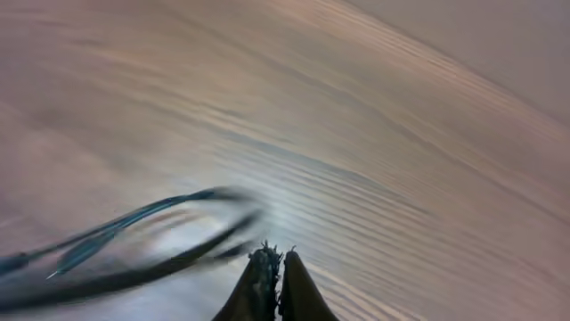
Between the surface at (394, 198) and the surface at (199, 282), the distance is 0.239 m.
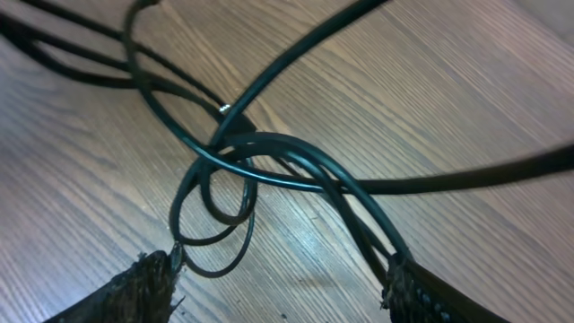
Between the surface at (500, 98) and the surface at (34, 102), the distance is 0.538 m.
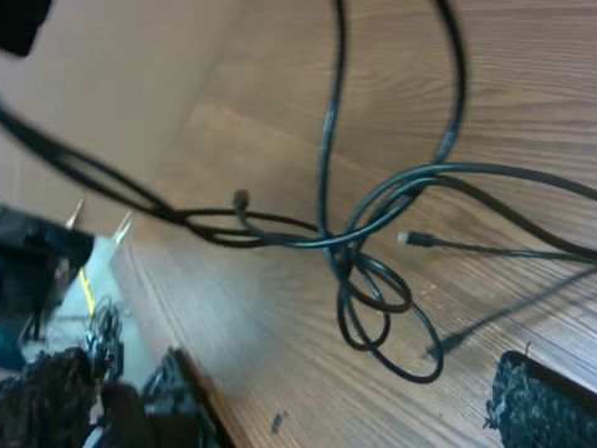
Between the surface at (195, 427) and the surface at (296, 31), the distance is 0.632 m.
